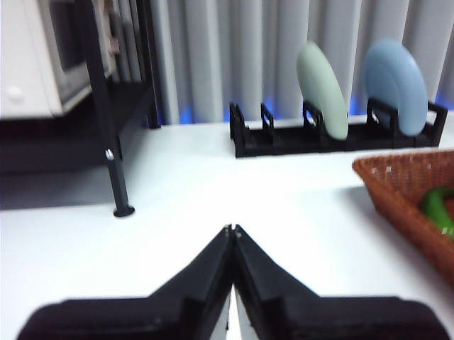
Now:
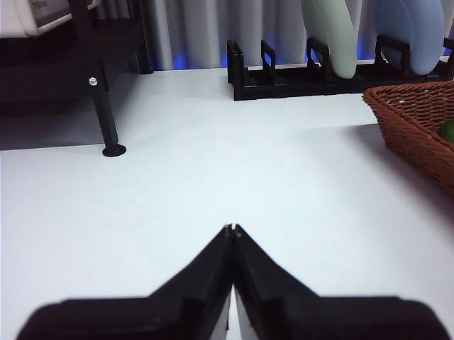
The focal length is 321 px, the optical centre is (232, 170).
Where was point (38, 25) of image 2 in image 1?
[62, 103]
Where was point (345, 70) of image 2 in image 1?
[338, 132]
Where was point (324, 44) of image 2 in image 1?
[318, 108]
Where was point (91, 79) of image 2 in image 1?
[107, 152]
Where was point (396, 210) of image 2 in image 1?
[383, 278]
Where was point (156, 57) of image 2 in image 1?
[164, 111]
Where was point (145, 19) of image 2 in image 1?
[155, 80]
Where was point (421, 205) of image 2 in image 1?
[407, 273]
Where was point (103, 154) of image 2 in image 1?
[114, 215]
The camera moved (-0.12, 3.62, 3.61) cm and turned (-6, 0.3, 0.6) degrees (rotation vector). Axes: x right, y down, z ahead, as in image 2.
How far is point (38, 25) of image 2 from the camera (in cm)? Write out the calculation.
Same point in image 1: (62, 103)
Lens distortion: small
With the camera's turn undone = (62, 103) rotated by (6, -0.3, -0.6) degrees = (54, 69)
Shift in y = 69 - 25 = 44 px
Pixels from centre = 69 - 170 = -101 px
Depth = (focal length × move down - pixels from centre × move ahead) / shift = (321 × 3.62 - (-101) × 3.61) / 44 = (1162.02 - (-364.61)) / 44 = 1526.63 / 44 = 34.7 cm
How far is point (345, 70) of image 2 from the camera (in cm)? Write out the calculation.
Same point in image 1: (338, 132)
Lens distortion: small
With the camera's turn undone = (338, 132) rotated by (6, -0.3, -0.6) degrees = (337, 96)
Shift in y = 96 - 70 = 26 px
Pixels from centre = 96 - 170 = -74 px
Depth = (focal length × move down - pixels from centre × move ahead) / shift = (321 × 3.62 - (-74) × 3.61) / 26 = (1162.02 - (-267.14)) / 26 = 1429.16 / 26 = 55.0 cm
